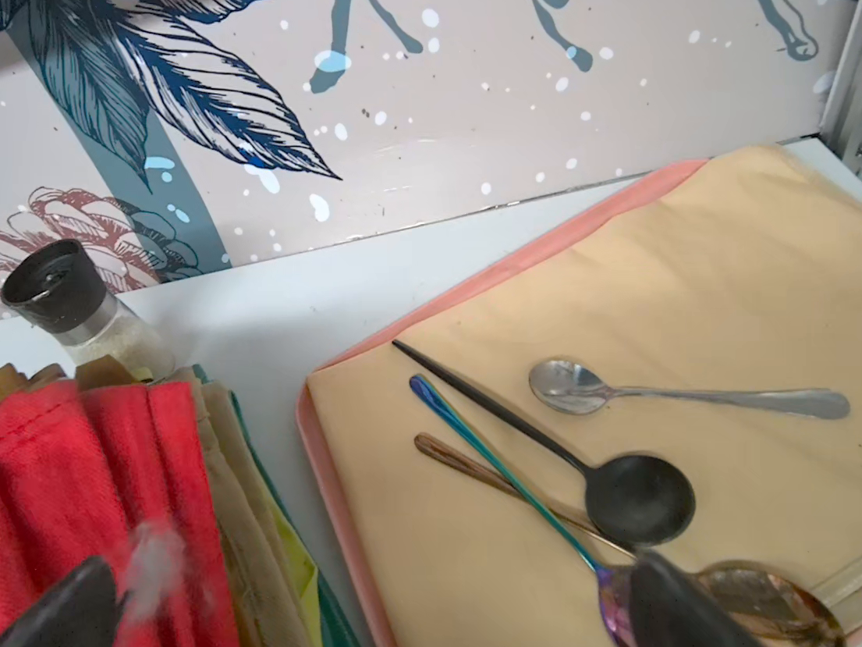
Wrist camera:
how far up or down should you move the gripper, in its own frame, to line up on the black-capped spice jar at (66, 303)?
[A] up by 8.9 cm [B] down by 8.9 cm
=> [B]
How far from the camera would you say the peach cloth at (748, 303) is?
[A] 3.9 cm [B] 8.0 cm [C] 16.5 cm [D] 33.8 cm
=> [D]
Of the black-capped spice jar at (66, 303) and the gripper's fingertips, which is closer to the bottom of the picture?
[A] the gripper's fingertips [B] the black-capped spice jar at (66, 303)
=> [A]
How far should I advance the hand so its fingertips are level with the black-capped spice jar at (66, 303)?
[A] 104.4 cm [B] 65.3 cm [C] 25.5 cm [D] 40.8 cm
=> [C]
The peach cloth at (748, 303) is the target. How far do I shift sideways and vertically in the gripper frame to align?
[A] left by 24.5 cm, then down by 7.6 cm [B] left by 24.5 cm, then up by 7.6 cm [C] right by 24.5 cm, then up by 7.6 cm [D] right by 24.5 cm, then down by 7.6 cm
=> [D]
